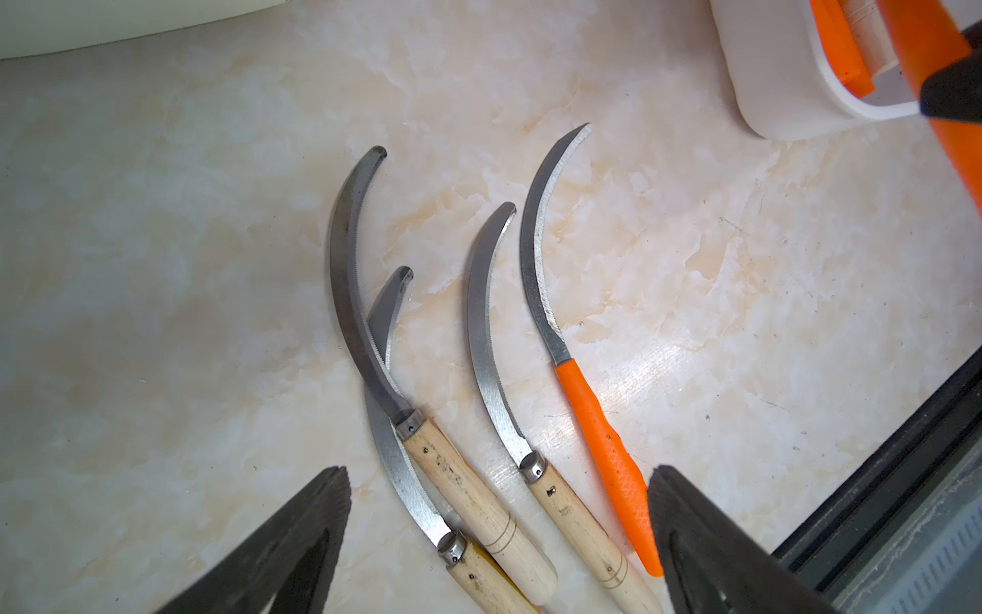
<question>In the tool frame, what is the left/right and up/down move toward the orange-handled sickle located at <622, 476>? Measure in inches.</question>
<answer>Right by 3.3 in, down by 4.6 in</answer>
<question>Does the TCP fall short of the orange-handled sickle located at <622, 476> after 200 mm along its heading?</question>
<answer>No</answer>
